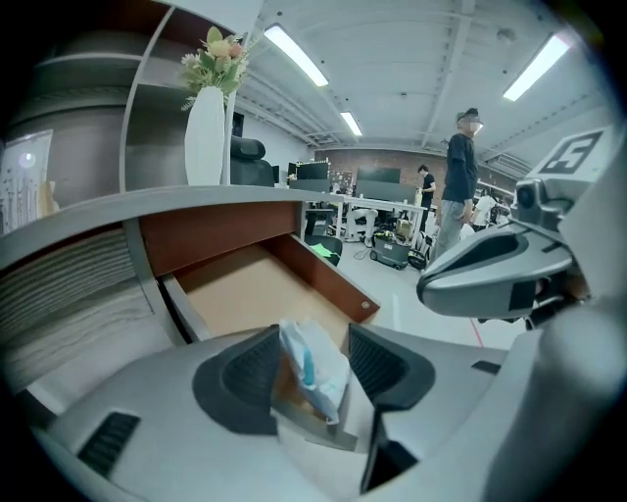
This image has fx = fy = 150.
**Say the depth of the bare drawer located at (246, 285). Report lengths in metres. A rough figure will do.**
The camera is 0.19m from the bare drawer located at (246, 285).

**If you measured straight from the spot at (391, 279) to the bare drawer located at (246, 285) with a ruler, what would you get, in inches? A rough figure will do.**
63in

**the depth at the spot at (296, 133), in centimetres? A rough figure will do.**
Looks like 377cm.

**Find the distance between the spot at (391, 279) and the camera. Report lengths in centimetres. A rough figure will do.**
146cm.

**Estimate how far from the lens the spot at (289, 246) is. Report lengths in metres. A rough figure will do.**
It's roughly 0.25m from the lens.

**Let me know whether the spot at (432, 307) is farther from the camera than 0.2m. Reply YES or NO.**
NO.

